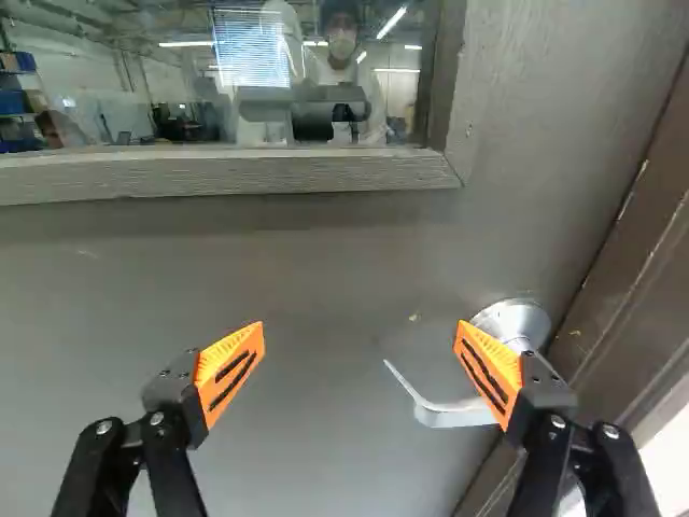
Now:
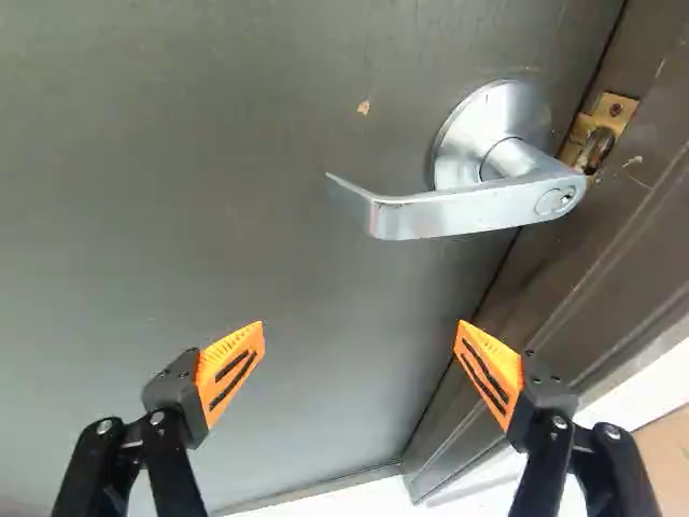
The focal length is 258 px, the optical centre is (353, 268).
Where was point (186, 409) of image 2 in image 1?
on the gripper
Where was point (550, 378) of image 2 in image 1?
on the gripper
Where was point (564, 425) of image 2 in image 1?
on the gripper
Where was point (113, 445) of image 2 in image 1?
on the gripper
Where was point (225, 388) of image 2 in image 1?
on the gripper
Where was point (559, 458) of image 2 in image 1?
on the gripper
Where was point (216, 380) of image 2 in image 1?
on the gripper
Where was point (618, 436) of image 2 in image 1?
on the gripper
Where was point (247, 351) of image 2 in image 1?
on the gripper
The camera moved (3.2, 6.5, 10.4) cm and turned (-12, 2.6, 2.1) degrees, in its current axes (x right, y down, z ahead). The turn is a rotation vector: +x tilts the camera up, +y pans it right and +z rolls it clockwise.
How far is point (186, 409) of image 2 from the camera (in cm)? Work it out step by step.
Match in image 1: it moves with the camera, so can't triangulate
Estimated depth ≈ 11.1 cm
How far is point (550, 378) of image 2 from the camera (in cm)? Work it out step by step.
Match in image 1: it moves with the camera, so can't triangulate
Estimated depth ≈ 11.7 cm
